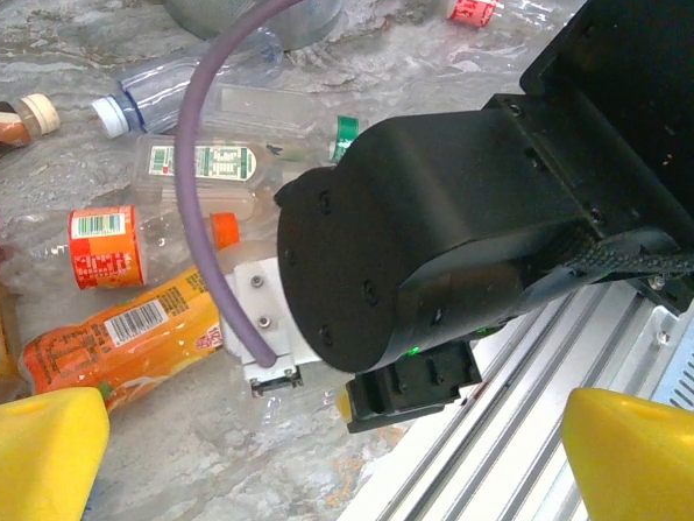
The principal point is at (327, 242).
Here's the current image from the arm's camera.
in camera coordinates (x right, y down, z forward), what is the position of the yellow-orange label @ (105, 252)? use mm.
(-146, 7, 300)
